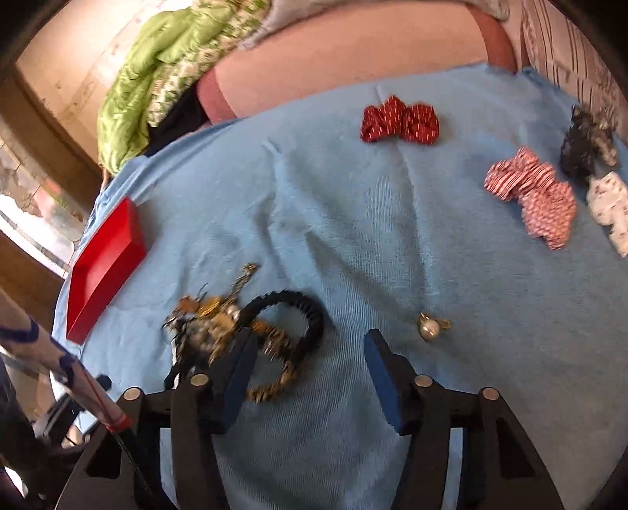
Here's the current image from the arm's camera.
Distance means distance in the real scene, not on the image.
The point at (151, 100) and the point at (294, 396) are 819 millimeters apart.
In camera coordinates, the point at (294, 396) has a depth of 136 millimeters.
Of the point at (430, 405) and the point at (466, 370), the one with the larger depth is the point at (466, 370).
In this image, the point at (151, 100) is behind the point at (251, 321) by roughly 302 millimeters.
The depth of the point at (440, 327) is 125 millimeters.
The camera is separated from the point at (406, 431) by 60 millimeters.
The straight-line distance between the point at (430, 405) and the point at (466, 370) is 69 millimeters.
